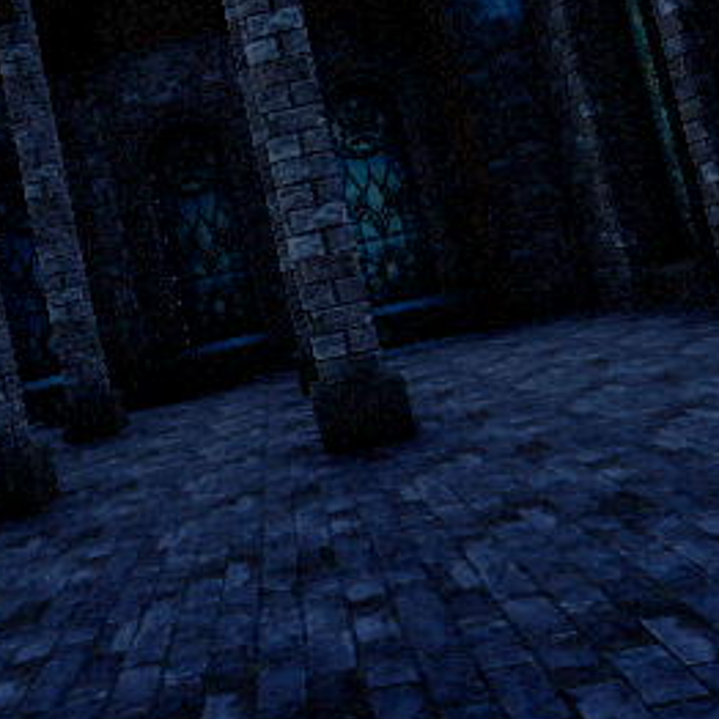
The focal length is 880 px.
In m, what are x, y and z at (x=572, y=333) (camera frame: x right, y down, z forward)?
(2.59, -0.45, 12.14)

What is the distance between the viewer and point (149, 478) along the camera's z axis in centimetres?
755

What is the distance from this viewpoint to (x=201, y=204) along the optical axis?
1482 centimetres

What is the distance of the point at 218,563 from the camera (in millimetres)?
4787

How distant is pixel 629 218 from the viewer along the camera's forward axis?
1340 cm

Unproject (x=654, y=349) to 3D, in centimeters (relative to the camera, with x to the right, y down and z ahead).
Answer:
(274, -19, 939)

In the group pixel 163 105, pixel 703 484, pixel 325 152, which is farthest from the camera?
pixel 163 105

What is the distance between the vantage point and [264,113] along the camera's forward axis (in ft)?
22.8

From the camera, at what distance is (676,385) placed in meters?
7.38

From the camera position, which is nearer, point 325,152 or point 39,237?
point 325,152

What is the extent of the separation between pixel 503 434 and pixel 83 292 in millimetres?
6231

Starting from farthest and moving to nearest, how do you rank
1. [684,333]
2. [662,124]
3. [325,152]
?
[662,124], [684,333], [325,152]

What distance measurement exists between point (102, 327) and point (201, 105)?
415 centimetres

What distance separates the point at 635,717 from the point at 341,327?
460cm

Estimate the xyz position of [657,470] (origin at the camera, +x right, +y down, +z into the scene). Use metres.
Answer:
(1.49, 0.53, 5.15)

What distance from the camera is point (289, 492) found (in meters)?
6.13

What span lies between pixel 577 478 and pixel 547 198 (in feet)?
34.3

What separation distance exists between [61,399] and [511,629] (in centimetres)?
1237

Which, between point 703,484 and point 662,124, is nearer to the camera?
point 703,484

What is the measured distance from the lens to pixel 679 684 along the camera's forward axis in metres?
2.91

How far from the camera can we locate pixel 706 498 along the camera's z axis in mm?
4562

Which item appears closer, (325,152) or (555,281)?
(325,152)

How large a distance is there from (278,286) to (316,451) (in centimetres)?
762
